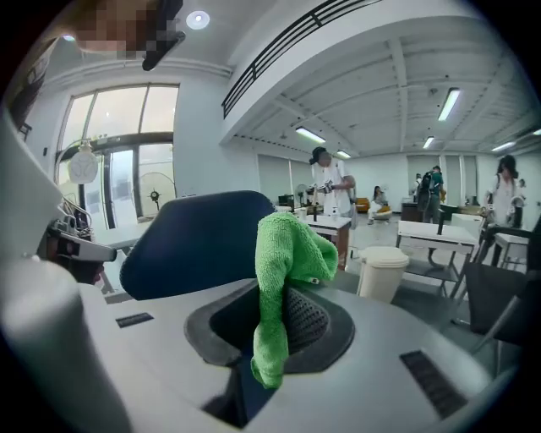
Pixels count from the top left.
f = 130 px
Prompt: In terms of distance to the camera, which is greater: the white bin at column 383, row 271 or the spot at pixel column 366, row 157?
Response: The spot at pixel column 366, row 157 is the more distant one.

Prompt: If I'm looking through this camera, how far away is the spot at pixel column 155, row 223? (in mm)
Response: That's 244 mm.

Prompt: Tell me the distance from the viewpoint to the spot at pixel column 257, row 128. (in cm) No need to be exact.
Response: 291 cm.

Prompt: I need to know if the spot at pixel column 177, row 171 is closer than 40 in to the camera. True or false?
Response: false

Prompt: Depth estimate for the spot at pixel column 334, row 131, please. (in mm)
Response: 3001 mm from the camera.

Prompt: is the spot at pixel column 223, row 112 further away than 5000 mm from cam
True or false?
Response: false

